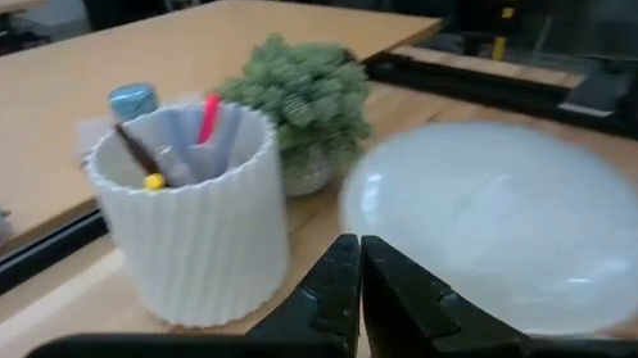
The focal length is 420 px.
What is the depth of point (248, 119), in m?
0.288
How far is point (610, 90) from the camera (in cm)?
52.4
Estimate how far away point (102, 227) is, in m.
0.381
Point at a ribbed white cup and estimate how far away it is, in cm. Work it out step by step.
Pixel: (199, 234)
Edge pixels: (115, 242), (283, 199)
Size in pixels = sqrt((283 - 115)^2 + (242 - 199)^2) = 173 px
True size ≈ 10.8 cm
Depth = focal length * true size / size in pixels = 420 * 10.8 / 173 = 26.2 cm
